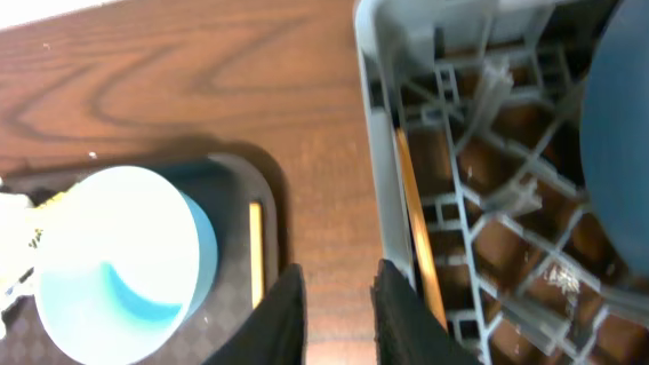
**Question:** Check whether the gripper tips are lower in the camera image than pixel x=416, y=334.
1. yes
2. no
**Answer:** 2. no

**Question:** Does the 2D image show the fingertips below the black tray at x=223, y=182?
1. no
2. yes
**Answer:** 2. yes

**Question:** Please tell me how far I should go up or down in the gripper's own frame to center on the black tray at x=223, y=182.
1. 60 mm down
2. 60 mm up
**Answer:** 1. 60 mm down

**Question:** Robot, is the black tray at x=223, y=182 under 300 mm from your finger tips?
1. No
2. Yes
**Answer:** 2. Yes

